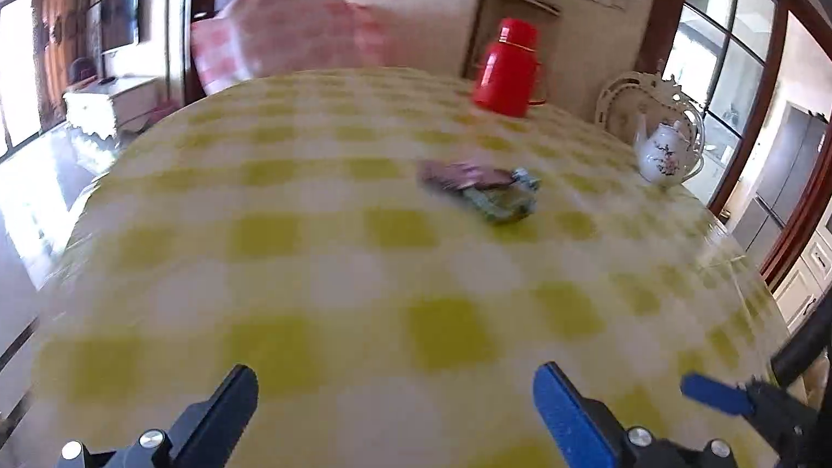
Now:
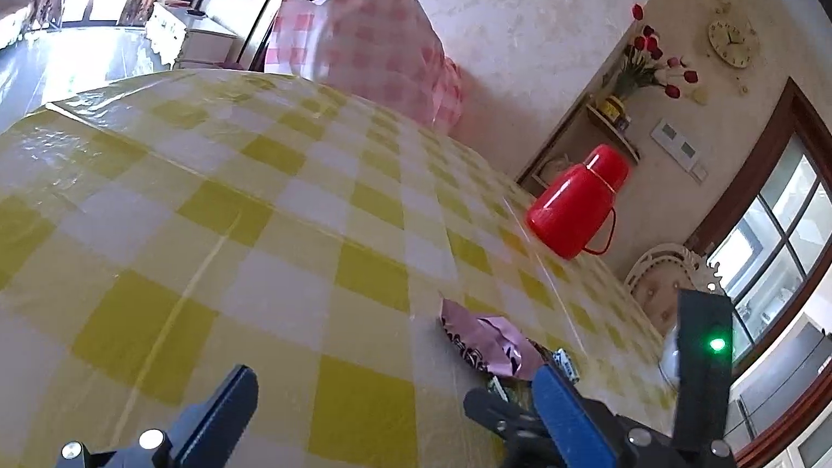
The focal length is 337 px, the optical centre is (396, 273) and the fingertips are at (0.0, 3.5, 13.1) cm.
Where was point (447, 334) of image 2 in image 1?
[430, 178]
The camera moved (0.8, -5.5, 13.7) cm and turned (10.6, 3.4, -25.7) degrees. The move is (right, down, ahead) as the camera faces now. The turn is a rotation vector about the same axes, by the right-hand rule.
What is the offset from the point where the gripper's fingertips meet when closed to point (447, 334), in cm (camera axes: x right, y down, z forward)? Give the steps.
In image 1: (430, 178)
Lens distortion: small
Corrected for the turn = (430, 178) rotated by (-10.6, -3.4, 25.7) degrees = (433, 260)
Shift in y = 260 - 334 = -74 px
Pixels from centre = 260 - 273 = -13 px
Depth = (focal length × move down - pixels from centre × move ahead) / shift = (337 × (-5.5) - (-13) × 13.7) / (-74) = (-1853.5 - (-178.1)) / (-74) = -1675.4 / (-74) = 22.6 cm
Right of the camera = (x - centre x) × depth / focal length = (447 - 396) × 22.6 / 337 = 3.4 cm
Down from the camera = (y - centre y) × depth / focal length = (334 - 273) × 22.6 / 337 = 4.1 cm
Offset = (right, down, depth) - fingertips = (3.4, 4.1, 22.6) - (0.0, 3.5, 13.1) = (3.4, 0.6, 9.5) cm
Would the fingertips close on that exact spot? no
